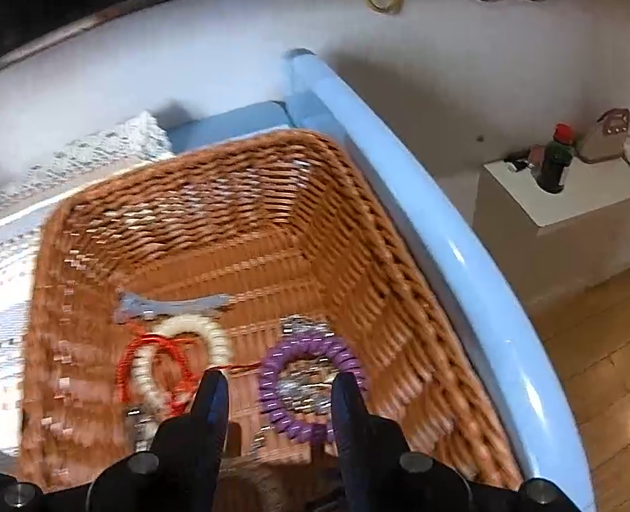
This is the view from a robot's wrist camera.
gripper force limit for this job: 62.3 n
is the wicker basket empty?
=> no, it has things in it
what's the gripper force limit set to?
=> 62.3 n
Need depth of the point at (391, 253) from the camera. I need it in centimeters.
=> 19.8
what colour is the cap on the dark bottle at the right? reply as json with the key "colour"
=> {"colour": "red"}
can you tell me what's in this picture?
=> a gripper reaches into a brown wicker basket holding coiled bands, red cord and some shiny bits, with a blue rail beside it and a bottle on a ledge to the right.
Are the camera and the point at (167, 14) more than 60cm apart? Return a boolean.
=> False
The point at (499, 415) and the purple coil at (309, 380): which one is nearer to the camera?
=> point at (499, 415)
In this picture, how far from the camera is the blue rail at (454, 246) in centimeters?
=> 17.6
